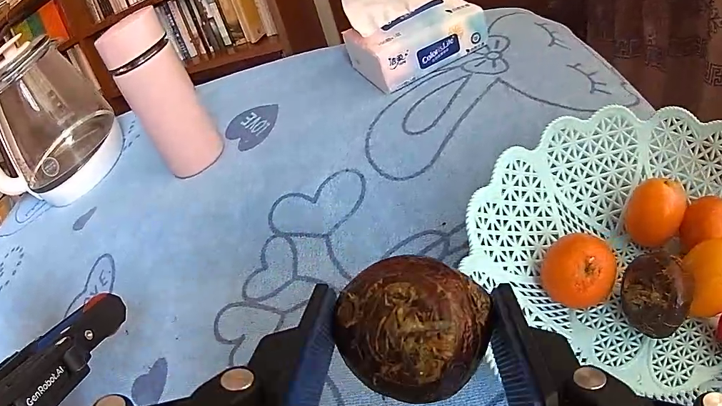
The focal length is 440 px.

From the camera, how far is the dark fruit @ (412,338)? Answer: 0.100m.
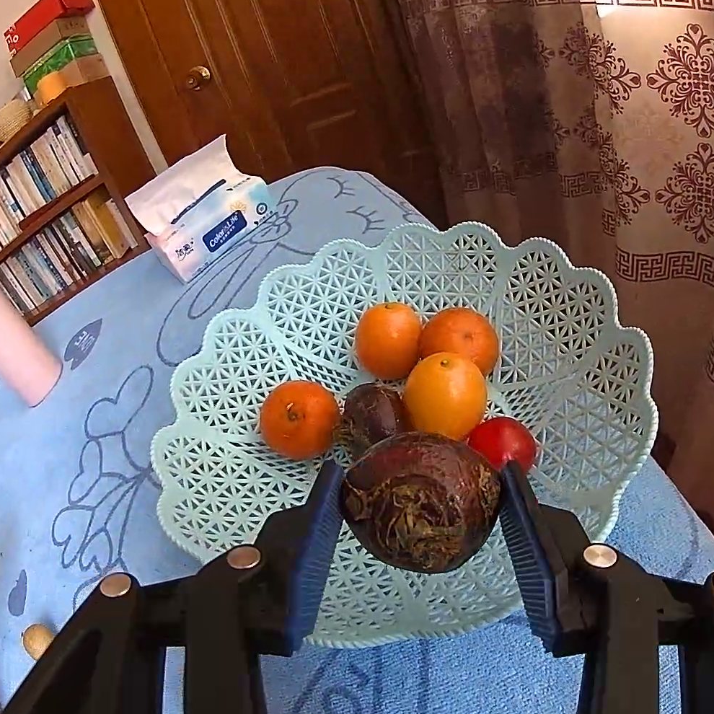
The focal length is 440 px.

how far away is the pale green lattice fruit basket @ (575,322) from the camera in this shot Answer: 0.200m.
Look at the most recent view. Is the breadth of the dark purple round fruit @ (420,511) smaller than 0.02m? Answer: No.
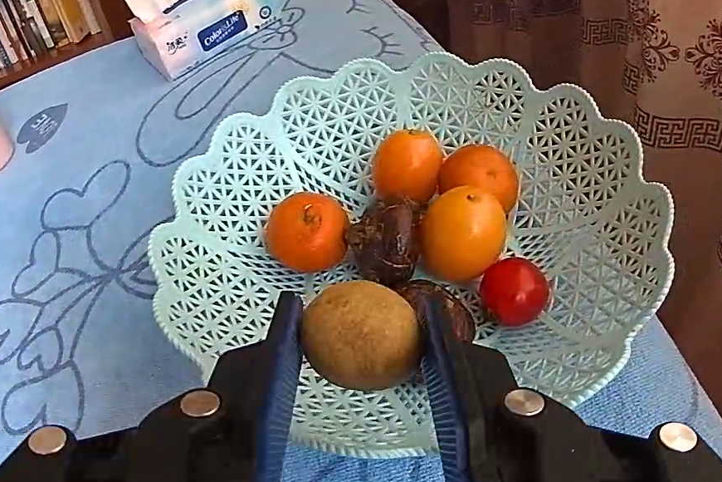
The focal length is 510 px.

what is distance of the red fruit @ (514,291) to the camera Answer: 0.192m.
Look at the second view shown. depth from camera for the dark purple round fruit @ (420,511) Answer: 0.101m.
